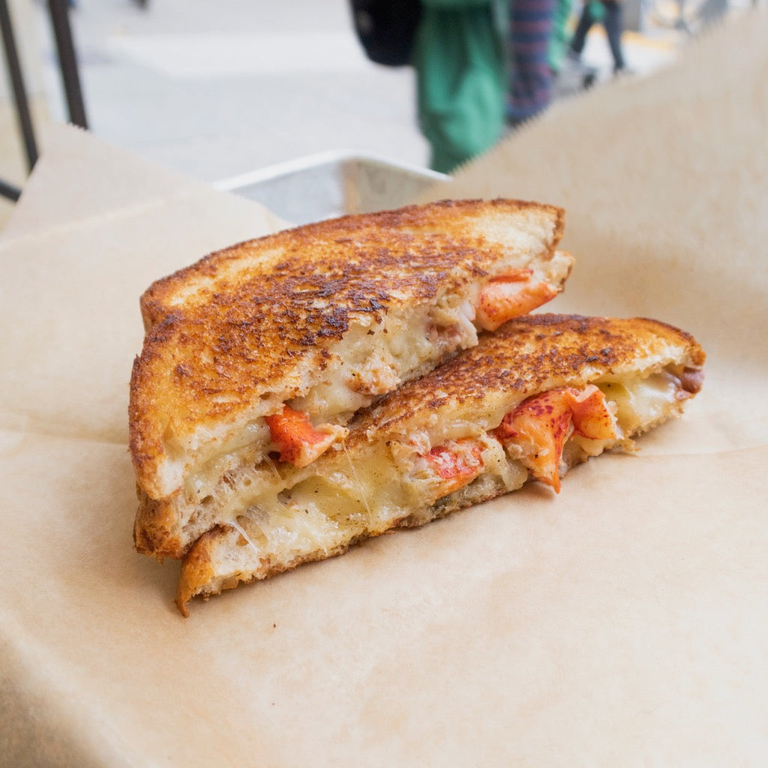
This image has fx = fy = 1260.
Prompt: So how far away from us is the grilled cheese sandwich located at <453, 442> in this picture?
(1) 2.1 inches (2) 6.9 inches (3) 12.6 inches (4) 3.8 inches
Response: 3

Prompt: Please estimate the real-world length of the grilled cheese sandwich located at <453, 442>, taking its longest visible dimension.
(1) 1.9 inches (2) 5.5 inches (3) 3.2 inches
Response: 2

